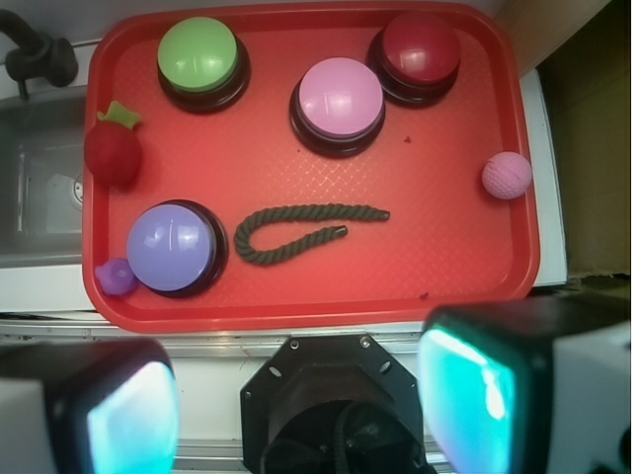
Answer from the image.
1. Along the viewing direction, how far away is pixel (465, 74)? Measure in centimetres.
Pixel (465, 74) sits about 31.4 centimetres away.
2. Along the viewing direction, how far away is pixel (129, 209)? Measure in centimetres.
Pixel (129, 209) sits about 30.4 centimetres away.
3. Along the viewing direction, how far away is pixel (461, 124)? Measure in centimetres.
Pixel (461, 124) sits about 31.1 centimetres away.
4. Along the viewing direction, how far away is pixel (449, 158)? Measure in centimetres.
Pixel (449, 158) sits about 30.8 centimetres away.
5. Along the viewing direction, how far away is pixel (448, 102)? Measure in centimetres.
Pixel (448, 102) sits about 31.2 centimetres away.
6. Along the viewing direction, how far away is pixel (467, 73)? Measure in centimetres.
Pixel (467, 73) sits about 31.4 centimetres away.
